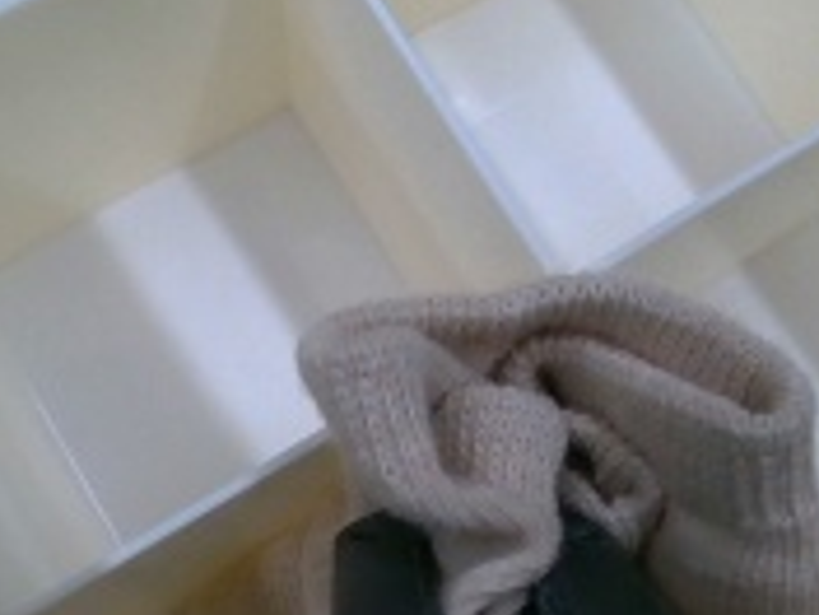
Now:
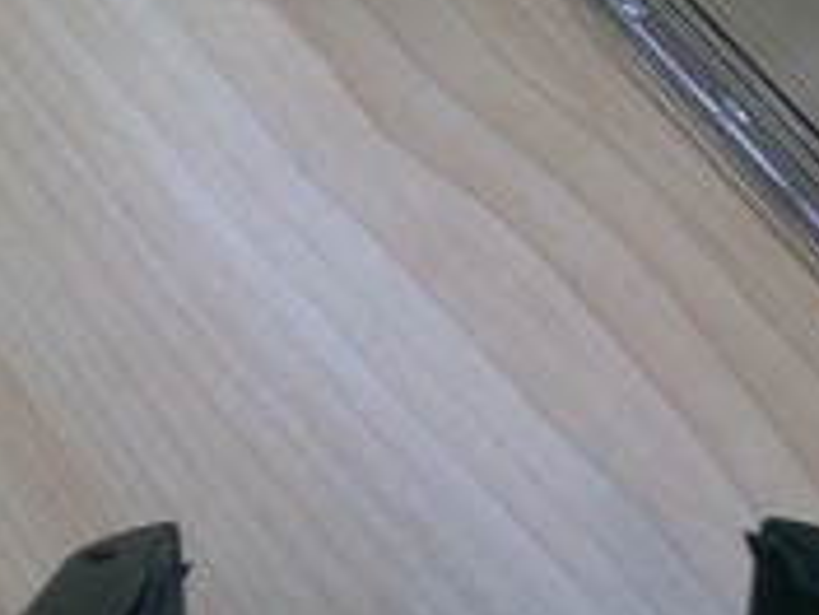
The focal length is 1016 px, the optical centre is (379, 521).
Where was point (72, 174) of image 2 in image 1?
out of view
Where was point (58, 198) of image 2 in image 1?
out of view
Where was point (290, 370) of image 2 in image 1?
out of view
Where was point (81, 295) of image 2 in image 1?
out of view
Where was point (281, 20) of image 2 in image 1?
out of view
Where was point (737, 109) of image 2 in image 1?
out of view
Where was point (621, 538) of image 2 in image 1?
out of view
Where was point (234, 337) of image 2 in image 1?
out of view
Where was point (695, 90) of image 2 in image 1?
out of view
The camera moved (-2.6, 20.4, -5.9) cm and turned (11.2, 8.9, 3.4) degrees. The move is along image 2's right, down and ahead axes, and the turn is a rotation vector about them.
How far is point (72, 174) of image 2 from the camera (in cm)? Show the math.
Match in image 1: out of view, so can't triangulate
Depth ≈ 14.9 cm
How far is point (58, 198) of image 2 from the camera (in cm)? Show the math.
Match in image 1: out of view, so can't triangulate
Depth ≈ 14.7 cm
